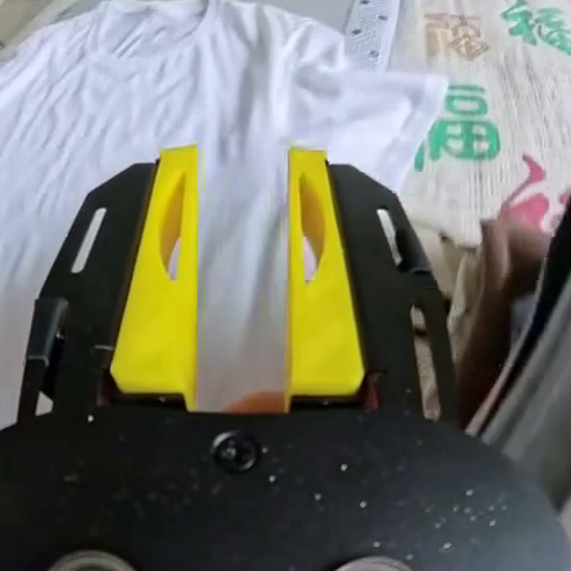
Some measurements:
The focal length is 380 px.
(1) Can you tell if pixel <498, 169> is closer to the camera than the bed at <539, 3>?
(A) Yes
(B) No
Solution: (A)
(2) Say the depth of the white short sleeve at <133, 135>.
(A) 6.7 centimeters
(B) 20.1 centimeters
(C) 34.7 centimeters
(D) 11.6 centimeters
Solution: (C)
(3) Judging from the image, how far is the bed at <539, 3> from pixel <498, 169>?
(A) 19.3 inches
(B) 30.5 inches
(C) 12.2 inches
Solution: (C)
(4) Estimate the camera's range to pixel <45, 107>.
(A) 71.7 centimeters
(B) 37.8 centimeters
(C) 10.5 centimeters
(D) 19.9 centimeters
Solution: (B)
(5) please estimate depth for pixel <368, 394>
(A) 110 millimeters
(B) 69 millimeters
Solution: (B)
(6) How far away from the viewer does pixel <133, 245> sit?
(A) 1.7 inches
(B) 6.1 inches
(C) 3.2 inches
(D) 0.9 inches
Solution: (C)
